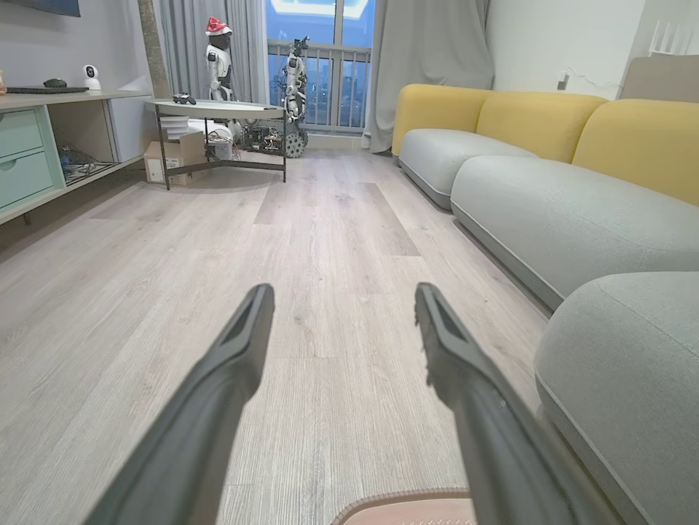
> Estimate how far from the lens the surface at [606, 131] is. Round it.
Approx. 157 cm
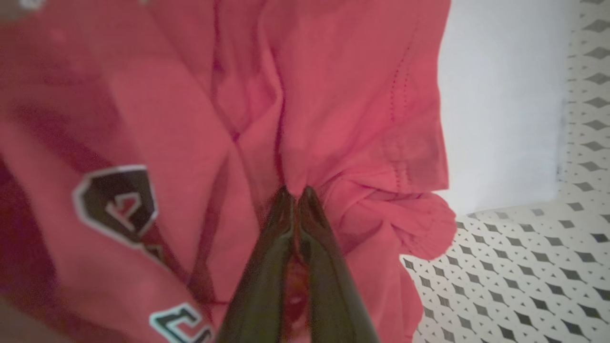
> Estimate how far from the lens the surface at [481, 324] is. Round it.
Approx. 13 cm
